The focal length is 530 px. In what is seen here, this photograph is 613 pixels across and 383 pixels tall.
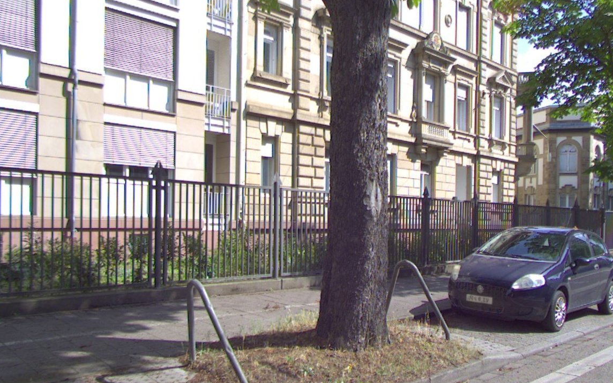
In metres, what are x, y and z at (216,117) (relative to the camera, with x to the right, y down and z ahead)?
(-2.80, -2.20, 16.54)

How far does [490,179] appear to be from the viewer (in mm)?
27717

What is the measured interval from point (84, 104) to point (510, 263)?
10.9 m

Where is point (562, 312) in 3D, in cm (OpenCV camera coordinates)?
(373, 170, 772)

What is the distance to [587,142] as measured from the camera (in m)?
38.1

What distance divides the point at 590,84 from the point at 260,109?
30.9ft

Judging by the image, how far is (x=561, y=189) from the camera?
38.5 meters

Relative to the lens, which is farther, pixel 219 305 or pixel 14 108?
pixel 14 108

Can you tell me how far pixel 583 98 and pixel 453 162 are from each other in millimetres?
12558

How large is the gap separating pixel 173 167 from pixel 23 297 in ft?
27.8

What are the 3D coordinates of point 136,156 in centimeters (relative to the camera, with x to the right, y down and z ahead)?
(-470, -92, 1469)

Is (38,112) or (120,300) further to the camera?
(38,112)

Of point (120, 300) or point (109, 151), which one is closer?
point (120, 300)

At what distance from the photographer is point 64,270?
7.91 metres

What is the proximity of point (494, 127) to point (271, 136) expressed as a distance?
15302 mm

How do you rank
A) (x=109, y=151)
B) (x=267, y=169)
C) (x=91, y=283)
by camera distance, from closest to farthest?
1. (x=91, y=283)
2. (x=109, y=151)
3. (x=267, y=169)

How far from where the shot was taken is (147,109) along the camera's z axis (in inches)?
585

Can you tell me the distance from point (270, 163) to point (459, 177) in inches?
506

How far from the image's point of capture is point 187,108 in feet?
51.8

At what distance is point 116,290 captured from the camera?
322 inches

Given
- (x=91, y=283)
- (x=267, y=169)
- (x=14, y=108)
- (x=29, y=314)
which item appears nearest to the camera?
(x=29, y=314)

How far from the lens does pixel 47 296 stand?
745 centimetres

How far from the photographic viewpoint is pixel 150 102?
1517 cm
